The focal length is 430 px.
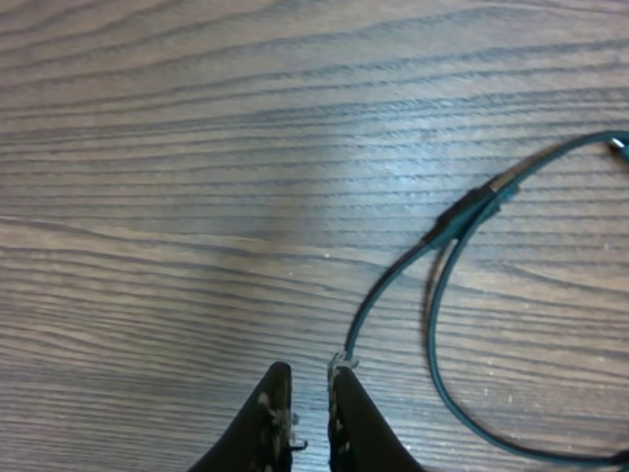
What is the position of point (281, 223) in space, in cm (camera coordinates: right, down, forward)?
(-1.6, -0.6, 20.6)

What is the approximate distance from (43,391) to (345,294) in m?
0.16

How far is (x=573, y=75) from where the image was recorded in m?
0.20

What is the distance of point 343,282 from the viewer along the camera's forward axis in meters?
0.21

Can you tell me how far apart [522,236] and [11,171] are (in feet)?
0.82

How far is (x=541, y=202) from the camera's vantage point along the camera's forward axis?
20.4 centimetres

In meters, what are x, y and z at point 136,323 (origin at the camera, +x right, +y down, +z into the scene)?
(-0.088, 0.043, 0.210)

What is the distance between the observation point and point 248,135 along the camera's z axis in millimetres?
204

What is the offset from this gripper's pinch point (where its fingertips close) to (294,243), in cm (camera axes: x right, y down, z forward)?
(-0.9, -3.0, 11.2)

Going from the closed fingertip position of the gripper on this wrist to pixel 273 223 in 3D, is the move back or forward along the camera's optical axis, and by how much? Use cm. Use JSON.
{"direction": "forward", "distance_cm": 11.1}

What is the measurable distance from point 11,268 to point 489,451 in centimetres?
25.6

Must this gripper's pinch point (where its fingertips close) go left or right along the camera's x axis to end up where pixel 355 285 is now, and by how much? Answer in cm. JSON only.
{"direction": "right", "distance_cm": 2.1}

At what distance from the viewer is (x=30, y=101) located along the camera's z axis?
204 mm

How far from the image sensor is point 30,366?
0.696 feet

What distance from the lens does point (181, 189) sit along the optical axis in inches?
8.10

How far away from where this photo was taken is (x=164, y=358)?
0.21m

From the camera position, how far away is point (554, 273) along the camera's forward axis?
0.21 meters

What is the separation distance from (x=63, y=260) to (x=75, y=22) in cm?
11.4

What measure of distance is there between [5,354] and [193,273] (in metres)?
0.10

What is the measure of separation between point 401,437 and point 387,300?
0.07 meters

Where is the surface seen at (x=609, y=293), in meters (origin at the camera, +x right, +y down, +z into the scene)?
(0.146, 0.028, 0.207)

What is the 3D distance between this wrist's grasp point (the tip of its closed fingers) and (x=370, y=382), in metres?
0.13
